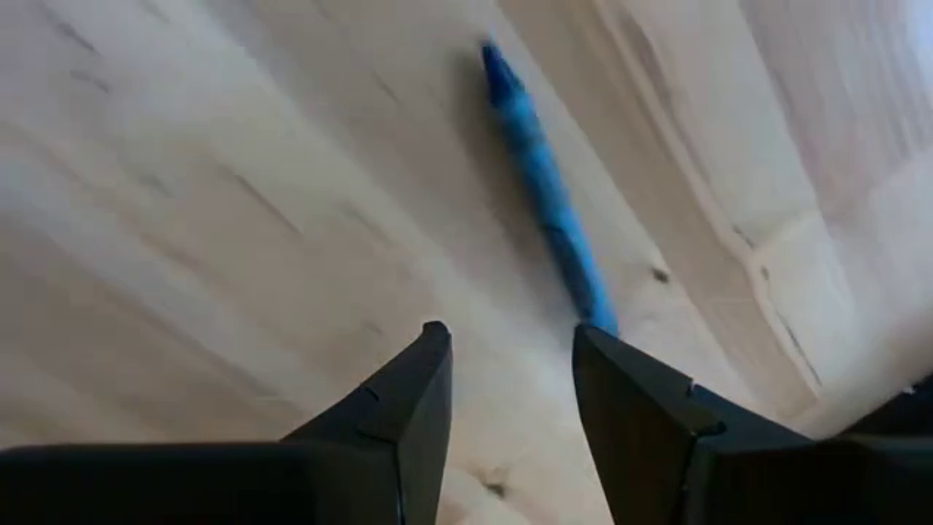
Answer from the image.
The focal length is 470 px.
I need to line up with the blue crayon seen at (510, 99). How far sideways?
Left 0.3 cm.

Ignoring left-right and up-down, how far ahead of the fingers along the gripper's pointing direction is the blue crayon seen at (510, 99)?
1.1 cm.

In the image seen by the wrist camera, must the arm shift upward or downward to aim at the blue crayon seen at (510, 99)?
Up.

